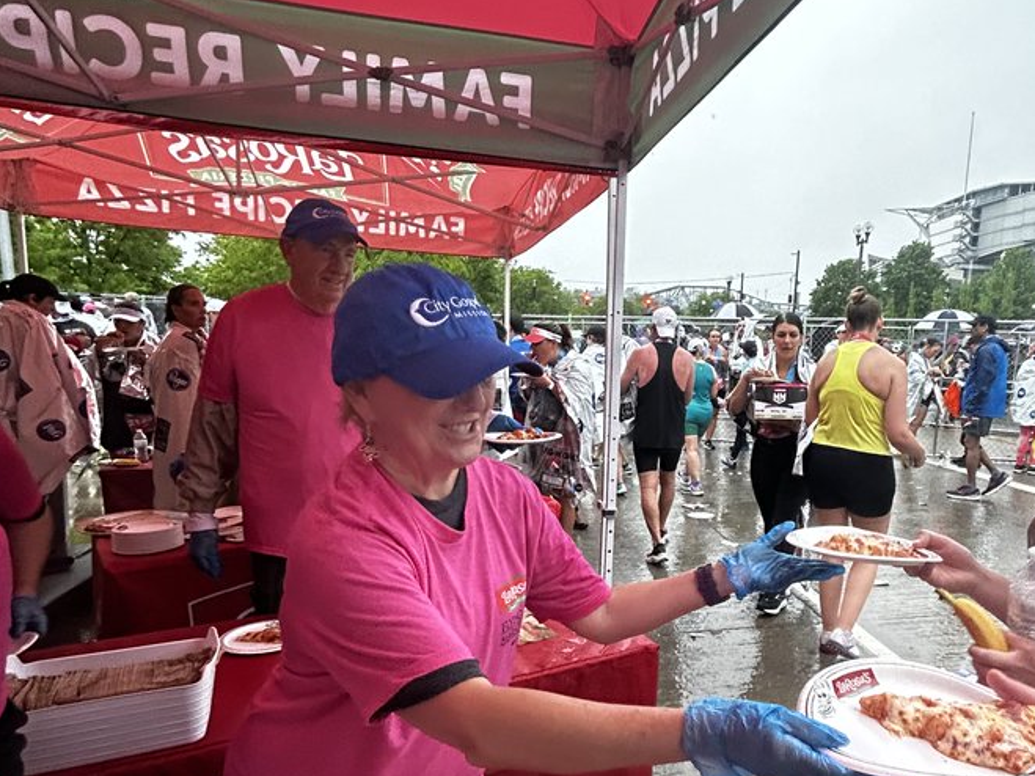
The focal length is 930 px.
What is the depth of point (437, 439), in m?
1.394
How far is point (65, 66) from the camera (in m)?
2.751
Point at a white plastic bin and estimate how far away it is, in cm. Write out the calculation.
Location: (117, 713)
Edges: (25, 734), (212, 680)
Size in pixels = sqrt((212 - 25)^2 + (734 - 680)^2) = 195 px
Actual size ≈ 37.8 cm
Depth = focal length * actual size / size in pixels = 930 * 37.8 / 195 = 180.3 cm
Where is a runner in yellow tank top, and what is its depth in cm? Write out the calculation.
Location: (855, 456)
Edges: (841, 657), (866, 294)
Size in pixels = sqrt((866 - 841)^2 + (657 - 294)^2) = 364 px
Actual size ≈ 155.1 cm
Depth = focal length * actual size / size in pixels = 930 * 155.1 / 364 = 396.3 cm
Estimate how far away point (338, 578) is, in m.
1.258
